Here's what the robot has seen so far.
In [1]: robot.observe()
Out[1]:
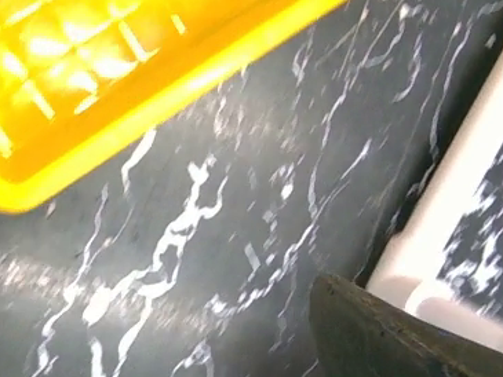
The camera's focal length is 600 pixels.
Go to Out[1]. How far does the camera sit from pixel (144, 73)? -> 31.2cm
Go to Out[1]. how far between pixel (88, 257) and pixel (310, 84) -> 16.3cm
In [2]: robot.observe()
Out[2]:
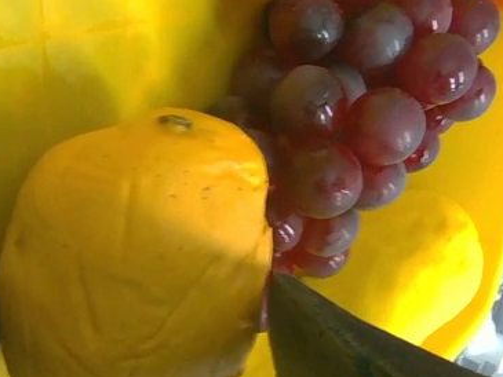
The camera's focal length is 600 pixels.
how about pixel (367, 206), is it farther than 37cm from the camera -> No
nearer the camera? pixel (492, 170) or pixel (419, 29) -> Pixel (419, 29)
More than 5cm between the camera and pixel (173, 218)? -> Yes
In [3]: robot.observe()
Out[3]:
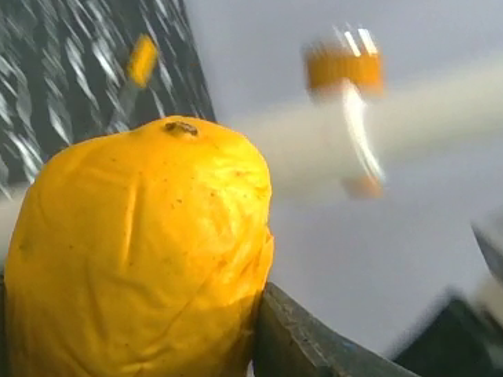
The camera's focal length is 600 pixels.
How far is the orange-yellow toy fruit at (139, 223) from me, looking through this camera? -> 11.3cm
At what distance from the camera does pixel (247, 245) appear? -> 12.3cm
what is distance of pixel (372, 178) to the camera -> 22.2cm
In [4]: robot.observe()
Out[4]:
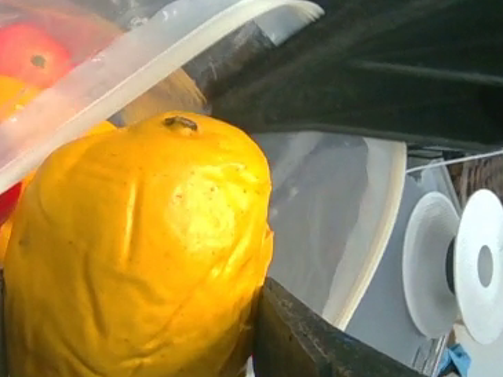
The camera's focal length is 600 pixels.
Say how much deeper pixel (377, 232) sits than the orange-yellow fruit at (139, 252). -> 9.0cm
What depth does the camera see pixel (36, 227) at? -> 11.7cm
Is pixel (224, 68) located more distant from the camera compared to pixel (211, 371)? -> Yes
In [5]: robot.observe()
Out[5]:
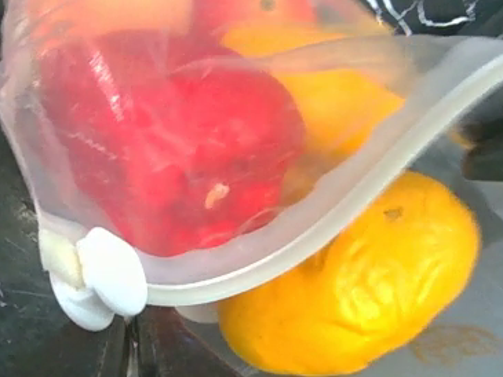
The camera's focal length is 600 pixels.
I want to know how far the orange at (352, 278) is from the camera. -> 17.8cm
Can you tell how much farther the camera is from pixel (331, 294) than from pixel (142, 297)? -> 7.2cm
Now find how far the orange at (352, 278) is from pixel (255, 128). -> 5.2cm
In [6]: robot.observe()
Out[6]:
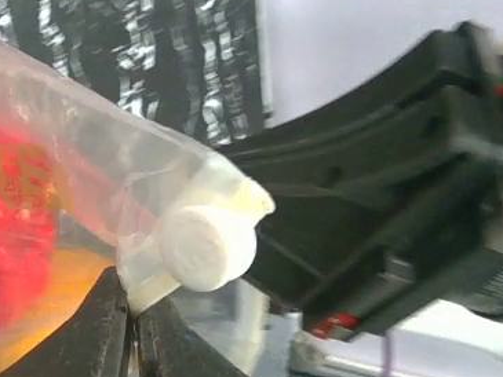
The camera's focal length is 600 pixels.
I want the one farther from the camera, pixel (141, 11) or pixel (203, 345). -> Pixel (141, 11)
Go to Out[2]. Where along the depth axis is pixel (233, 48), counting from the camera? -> 19.2cm
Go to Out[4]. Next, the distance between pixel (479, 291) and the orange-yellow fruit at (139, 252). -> 78.9cm
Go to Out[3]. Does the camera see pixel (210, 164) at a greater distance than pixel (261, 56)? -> No
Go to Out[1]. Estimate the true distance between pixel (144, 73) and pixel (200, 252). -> 10.9cm
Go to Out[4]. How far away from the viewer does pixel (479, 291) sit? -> 82.7cm
